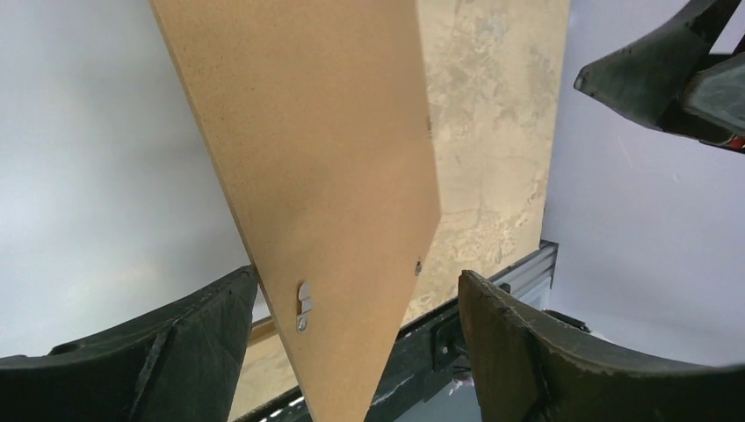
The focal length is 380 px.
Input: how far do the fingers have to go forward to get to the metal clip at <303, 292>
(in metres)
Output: Roughly 0.008 m.
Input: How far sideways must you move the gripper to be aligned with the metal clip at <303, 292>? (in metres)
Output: Probably 0.026 m left.
